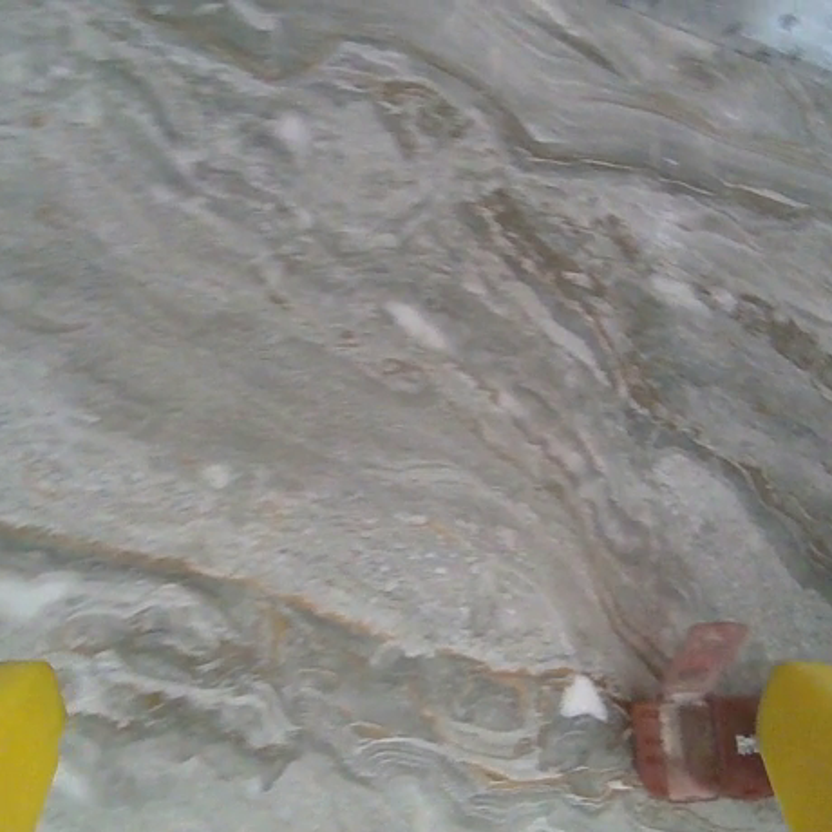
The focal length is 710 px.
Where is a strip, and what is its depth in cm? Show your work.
Location: (691, 742)
Edge pixels: (683, 641), (706, 799)
Span in pixels = √((706 − 683)² + (799 − 641)²) = 160 px
Physical span ≈ 6.5 cm
Depth = focal length × physical span / span in pixels = 710 × 6.5 / 160 = 28.8 cm
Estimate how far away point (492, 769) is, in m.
0.28
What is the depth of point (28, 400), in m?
0.27
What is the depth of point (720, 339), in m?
0.39
